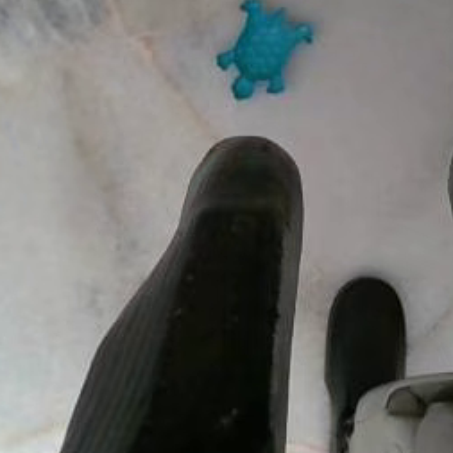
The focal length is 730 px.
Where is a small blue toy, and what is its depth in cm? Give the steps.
Pixel: (264, 49)
Edge pixels: (240, 98), (283, 10)
Apparent size = √((283 - 240)² + (98 - 10)²) = 98 px
Real size ≈ 9.1 cm
Depth = focal length · real size / apparent size = 730 · 9.1 / 98 = 67.8 cm
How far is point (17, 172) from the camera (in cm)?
64.5
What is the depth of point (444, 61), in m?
0.689
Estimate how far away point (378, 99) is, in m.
0.677
